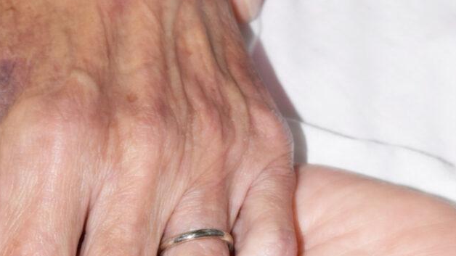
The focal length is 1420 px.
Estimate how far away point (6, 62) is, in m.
0.41
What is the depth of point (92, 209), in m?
0.39
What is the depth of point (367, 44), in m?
0.48
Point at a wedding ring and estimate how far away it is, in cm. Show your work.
Position in the image: (197, 236)
Edge pixels: (160, 242), (232, 236)
Apparent size = sqrt((232 - 160)**2 + (242 - 236)**2) = 72 px
Physical size ~ 2.0 cm
Distance from the camera = focal length * physical size / apparent size = 1420 * 2.0 / 72 = 39.4 cm
